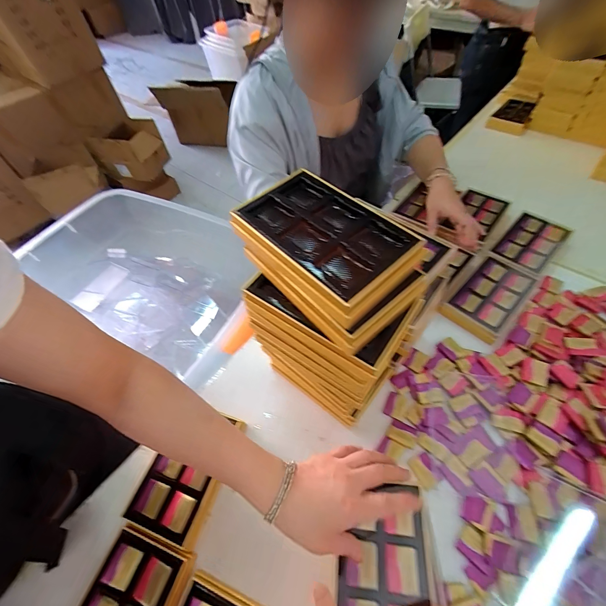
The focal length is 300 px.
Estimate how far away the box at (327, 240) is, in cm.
28.9
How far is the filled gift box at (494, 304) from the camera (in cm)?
56.6
